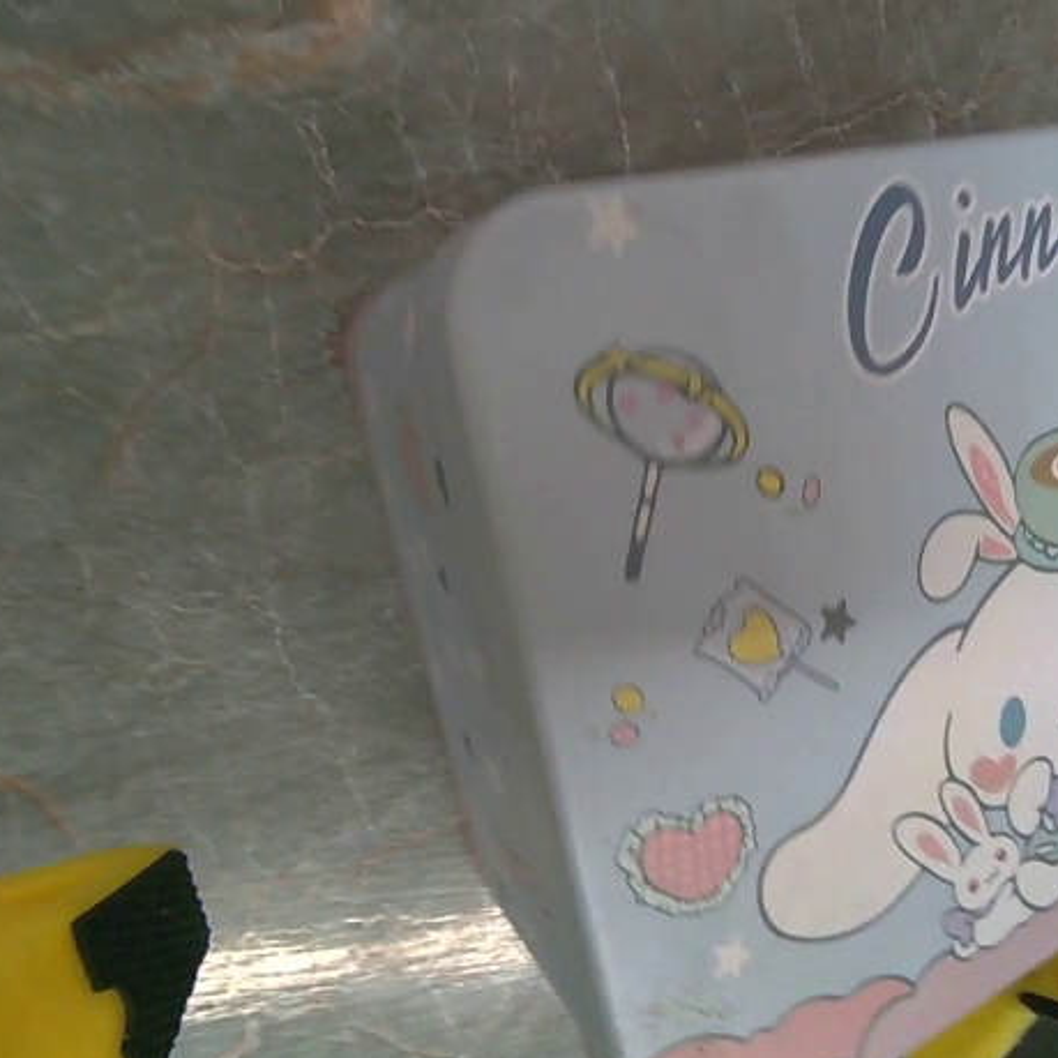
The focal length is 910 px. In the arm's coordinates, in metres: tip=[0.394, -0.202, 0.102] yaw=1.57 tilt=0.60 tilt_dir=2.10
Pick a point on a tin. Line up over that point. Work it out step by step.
Tin: pixel (835, 598)
Going straight down, the gripper lands at: (595, 843)
Offset right in the picture ≈ 0.035 m
Offset up in the picture ≈ 0.025 m
Picture right, in the arm's axes = (cos(yaw), sin(yaw)) = (cos(1.57), sin(1.57)) = (0.001, 1.000)
Picture up, in the arm's axes = (-sin(yaw), cos(yaw)) = (-1.000, 0.001)
Move = offset right × picture right + offset up × picture up = 0.035 × (0.001, 1.000) + 0.025 × (-1.000, 0.001) = (-0.025, 0.035) m
Goal = tip + move = (0.394, -0.202) + (-0.025, 0.035) = (0.369, -0.167) m
Distance to move = √((-0.025)² + 0.035²) = 0.043 m
Lined up before the move (within 0.02 m)? 0.043 ≥ 0.02, so no
